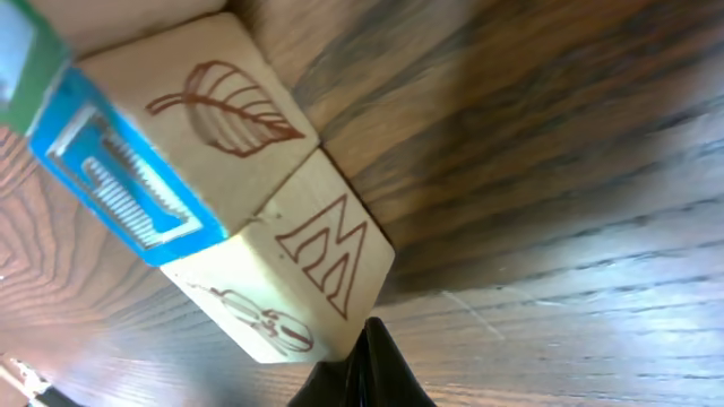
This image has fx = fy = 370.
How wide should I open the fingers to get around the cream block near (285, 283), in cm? 3.9 cm
